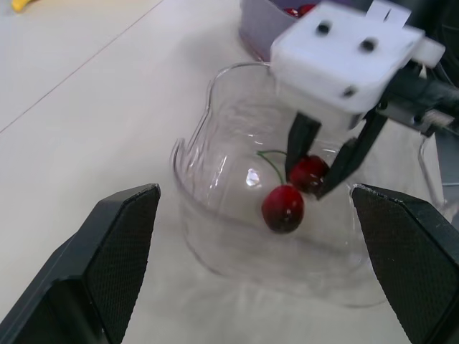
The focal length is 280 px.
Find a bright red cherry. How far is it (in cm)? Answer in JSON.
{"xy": [282, 208], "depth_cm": 19.0}
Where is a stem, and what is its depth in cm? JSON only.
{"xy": [259, 153], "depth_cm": 25.4}
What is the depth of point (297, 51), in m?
0.103
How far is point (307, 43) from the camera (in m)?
0.106
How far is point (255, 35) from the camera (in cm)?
32.6
